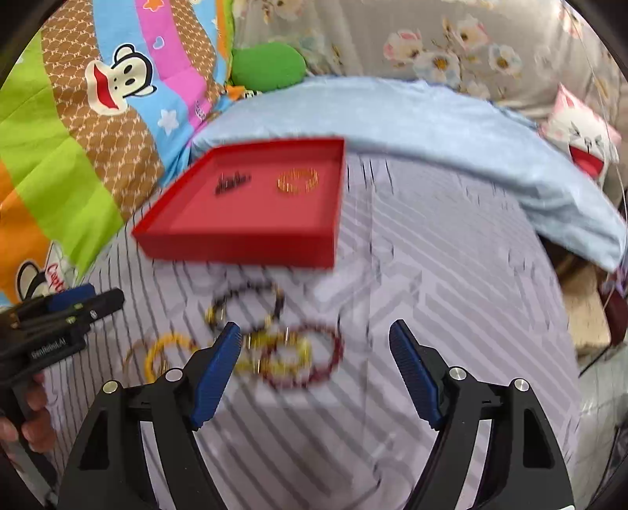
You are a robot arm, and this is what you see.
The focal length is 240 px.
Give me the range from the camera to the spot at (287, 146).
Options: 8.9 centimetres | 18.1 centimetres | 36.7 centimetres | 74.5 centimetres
36.7 centimetres
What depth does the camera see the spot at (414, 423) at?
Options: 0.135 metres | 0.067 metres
0.135 metres
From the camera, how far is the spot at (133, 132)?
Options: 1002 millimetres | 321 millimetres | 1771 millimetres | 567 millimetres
321 millimetres
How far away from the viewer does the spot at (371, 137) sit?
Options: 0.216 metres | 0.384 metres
0.384 metres
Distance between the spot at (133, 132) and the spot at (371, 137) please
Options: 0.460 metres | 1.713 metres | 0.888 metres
0.460 metres
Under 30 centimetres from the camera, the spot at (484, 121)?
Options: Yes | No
No
